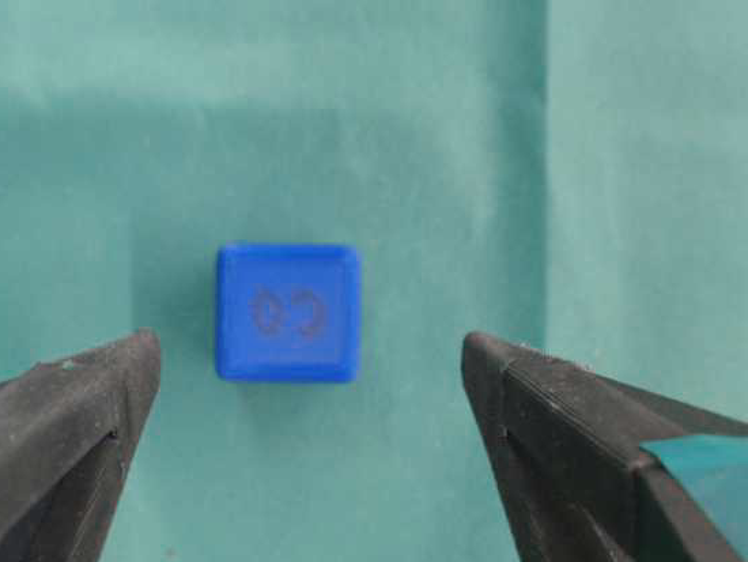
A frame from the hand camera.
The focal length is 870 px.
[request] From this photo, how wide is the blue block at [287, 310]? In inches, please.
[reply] 1.6
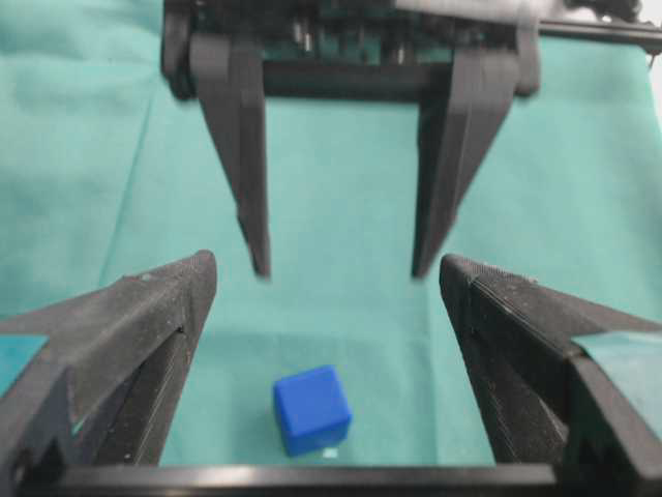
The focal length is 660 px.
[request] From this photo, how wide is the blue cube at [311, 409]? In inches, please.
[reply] 1.7
